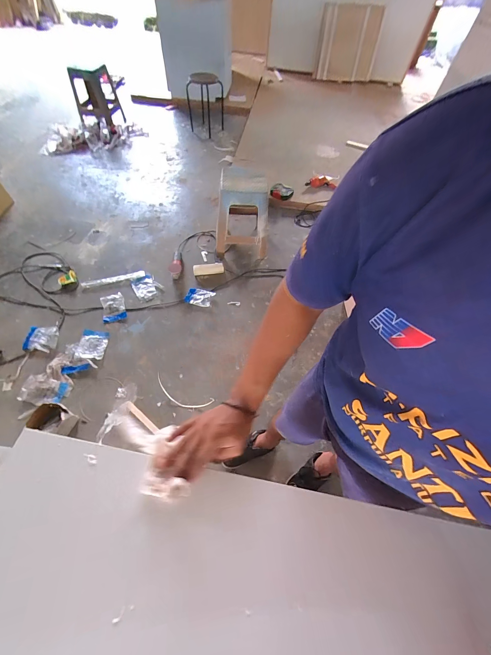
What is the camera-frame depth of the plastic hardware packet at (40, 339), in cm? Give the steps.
Edge pixels: (24, 339), (58, 339)
True span parallel to the image plane: about 18.7 cm
Span in pixels = 58 - 24 = 34 px
Focal length: about 260 px
Depth = focal length * true span / span in pixels = 260 * 18.7 / 34 = 143.0 cm
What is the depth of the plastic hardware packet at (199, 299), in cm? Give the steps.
Edge pixels: (186, 294), (211, 300)
True span parallel to the image plane: about 16.6 cm
Span in pixels = sqrt((211 - 186)^2 + (300 - 294)^2) = 26 px
Depth = focal length * true span / span in pixels = 260 * 16.6 / 26 = 166.0 cm
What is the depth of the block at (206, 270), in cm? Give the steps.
Edge pixels: (193, 271), (224, 268)
True span parallel to the image plane: about 21.5 cm
Span in pixels = sqrt((224 - 193)^2 + (271 - 268)^2) = 31 px
Depth = focal length * true span / span in pixels = 260 * 21.5 / 31 = 180.3 cm
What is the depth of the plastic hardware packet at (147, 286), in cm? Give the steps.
Edge pixels: (136, 297), (160, 284)
True span parallel to the image plane: about 17.5 cm
Span in pixels = sqrt((160 - 136)^2 + (297 - 284)^2) = 27 px
Depth = focal length * true span / span in pixels = 260 * 17.5 / 27 = 168.5 cm
